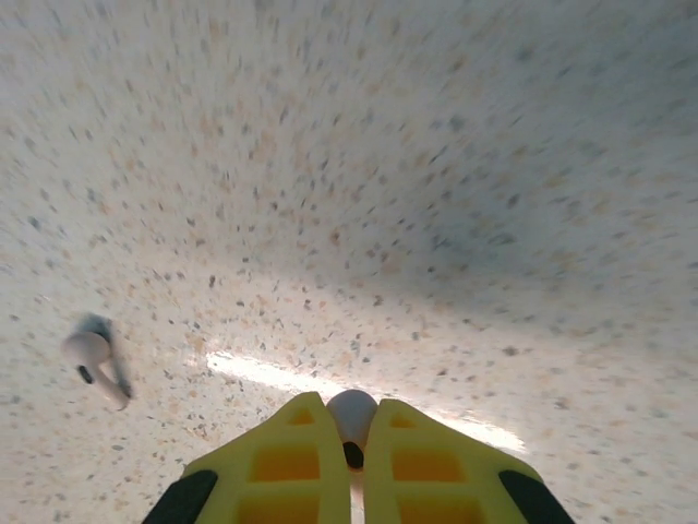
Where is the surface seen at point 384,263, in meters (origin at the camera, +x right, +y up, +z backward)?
(0.011, 0.001, -0.140)

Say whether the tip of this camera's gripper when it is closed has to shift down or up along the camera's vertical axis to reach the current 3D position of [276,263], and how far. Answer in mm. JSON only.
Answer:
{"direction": "up", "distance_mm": 36}

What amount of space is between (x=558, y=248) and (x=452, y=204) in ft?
0.12

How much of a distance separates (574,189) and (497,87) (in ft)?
0.12

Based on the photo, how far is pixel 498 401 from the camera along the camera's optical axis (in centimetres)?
14.2

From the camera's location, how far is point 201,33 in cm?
13.8

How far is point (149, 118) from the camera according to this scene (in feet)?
0.48

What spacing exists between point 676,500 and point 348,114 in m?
0.16

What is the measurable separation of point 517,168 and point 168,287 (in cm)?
12.5

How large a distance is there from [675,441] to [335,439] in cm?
12.6

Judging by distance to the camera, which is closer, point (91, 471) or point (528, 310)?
point (528, 310)

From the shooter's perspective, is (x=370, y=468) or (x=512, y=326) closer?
(x=370, y=468)

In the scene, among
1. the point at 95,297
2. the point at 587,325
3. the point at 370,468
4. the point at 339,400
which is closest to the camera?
the point at 370,468

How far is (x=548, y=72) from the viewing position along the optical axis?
0.406ft

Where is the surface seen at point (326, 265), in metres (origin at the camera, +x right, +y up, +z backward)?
(-0.008, 0.000, -0.144)

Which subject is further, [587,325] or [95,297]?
[95,297]

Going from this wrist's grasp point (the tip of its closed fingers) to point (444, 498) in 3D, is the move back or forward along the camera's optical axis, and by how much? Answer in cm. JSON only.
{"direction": "back", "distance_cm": 3.5}

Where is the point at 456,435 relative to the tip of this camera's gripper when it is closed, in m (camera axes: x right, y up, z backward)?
(0.017, 0.005, 0.019)

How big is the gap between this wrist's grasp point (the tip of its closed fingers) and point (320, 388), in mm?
60

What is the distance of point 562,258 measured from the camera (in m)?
0.13

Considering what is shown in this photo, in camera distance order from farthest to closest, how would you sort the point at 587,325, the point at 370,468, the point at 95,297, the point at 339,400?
1. the point at 95,297
2. the point at 587,325
3. the point at 339,400
4. the point at 370,468

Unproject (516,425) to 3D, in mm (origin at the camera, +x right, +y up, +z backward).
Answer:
(56, -53, -142)

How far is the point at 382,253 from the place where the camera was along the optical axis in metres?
0.14

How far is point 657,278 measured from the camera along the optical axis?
0.421 ft

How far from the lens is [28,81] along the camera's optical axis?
150mm

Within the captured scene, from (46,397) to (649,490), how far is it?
0.23 metres

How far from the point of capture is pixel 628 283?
0.425 feet
